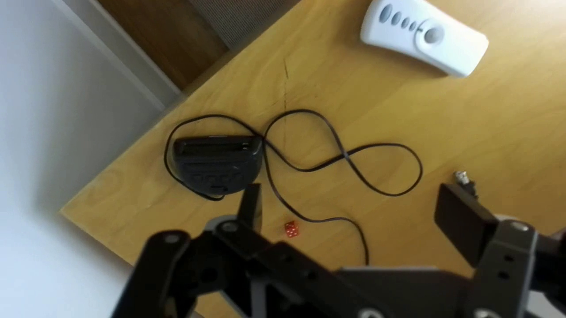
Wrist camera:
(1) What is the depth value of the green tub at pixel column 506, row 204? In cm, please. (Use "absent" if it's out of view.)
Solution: absent
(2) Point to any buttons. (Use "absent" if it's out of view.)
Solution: column 218, row 179
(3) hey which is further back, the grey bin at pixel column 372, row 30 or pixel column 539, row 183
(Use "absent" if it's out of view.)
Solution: absent
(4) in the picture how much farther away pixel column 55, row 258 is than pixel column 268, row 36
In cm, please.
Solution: 10.2 cm.
